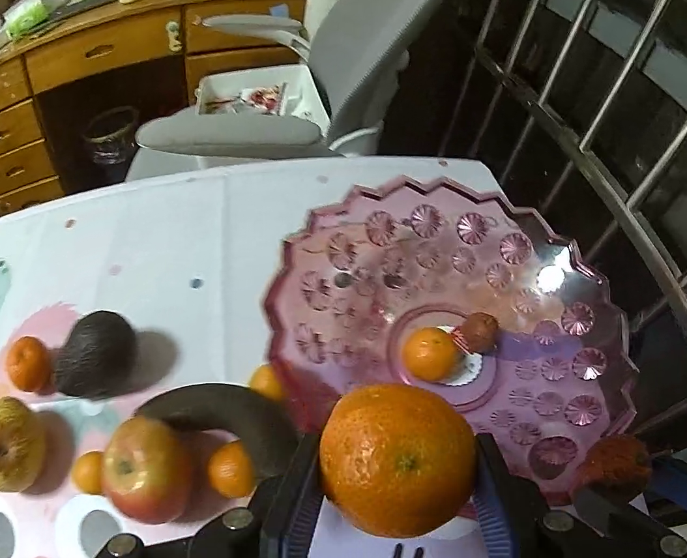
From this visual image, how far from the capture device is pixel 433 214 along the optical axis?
341 mm

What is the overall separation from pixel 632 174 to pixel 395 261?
0.335 meters

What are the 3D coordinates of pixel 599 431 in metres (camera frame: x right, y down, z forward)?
(0.173, 0.099, 0.217)

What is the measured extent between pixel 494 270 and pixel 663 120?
0.984ft

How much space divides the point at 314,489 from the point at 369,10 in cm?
68.8

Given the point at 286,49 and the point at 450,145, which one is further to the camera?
the point at 286,49

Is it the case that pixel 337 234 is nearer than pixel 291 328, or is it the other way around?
pixel 291 328

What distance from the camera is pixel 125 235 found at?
1.193 ft

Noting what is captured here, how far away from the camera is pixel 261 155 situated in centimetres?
46.8

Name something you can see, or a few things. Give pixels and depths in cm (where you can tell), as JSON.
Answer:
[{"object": "avocado", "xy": [94, 352], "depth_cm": 23.7}, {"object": "blackened banana", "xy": [238, 416], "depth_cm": 22.3}, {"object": "wooden desk", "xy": [88, 57]}, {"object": "red apple", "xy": [146, 467], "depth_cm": 18.9}, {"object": "grey office chair", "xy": [290, 123], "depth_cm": 48.1}, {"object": "pink cartoon cloth", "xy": [166, 241], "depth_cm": 36.1}]

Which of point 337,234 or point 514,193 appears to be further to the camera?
point 514,193

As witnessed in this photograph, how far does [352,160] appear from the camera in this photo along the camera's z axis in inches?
17.99

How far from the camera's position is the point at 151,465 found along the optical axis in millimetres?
190

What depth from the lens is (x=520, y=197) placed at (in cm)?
60.9

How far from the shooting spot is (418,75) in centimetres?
80.2

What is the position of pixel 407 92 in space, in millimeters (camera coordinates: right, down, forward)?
(131, -429, 836)

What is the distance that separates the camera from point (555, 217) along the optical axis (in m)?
0.526

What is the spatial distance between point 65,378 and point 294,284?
0.184 metres
